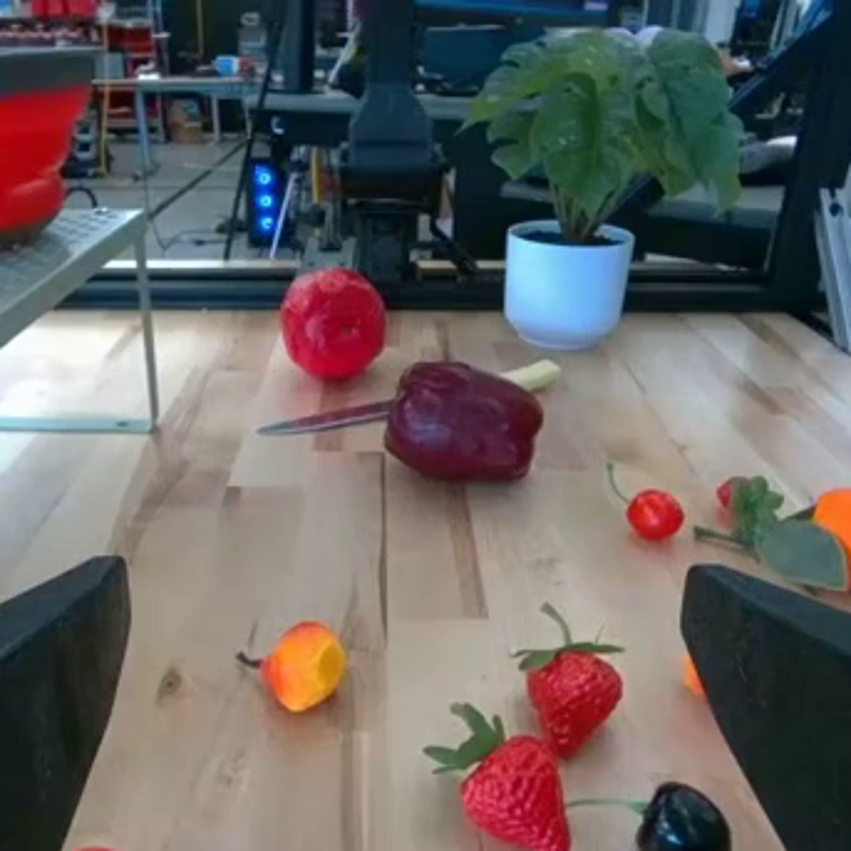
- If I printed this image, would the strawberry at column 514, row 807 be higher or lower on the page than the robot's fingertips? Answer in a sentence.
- In the image, the strawberry at column 514, row 807 appears lower than the robot's fingertips.
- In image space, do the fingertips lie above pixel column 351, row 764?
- Yes.
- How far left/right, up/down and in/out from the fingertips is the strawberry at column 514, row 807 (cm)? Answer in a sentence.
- You'd move 4.2 centimeters to the right, 12.3 centimeters down and 9.0 centimeters forward.
